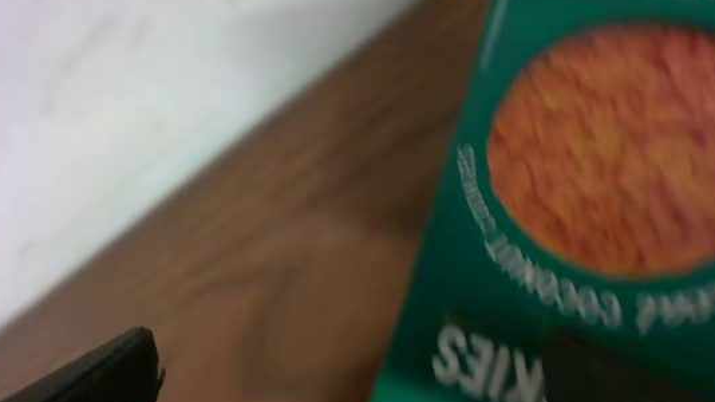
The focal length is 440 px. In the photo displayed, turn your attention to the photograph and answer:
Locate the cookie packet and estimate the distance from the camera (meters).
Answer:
[591,216], 0.092 meters

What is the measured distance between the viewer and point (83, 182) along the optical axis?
0.191m

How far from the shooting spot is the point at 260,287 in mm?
173

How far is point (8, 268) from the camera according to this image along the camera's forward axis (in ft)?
0.723

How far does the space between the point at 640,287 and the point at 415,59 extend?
10.7cm

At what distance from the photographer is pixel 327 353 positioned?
0.156 meters

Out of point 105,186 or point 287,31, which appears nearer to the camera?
point 287,31

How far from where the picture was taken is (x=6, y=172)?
0.169 m

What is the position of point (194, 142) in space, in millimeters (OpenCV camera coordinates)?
(-73, -26, 194)

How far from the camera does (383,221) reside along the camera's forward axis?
15.5 centimetres

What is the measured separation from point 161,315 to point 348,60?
13.8 cm

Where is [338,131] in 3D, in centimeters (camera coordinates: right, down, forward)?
(-0.8, -2.7, 17.0)

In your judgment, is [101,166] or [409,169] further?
[101,166]

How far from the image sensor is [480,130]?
4.21 inches

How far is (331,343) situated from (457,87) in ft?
0.331

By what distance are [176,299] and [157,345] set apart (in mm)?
22

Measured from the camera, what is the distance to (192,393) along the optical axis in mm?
178

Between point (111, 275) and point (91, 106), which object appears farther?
point (111, 275)
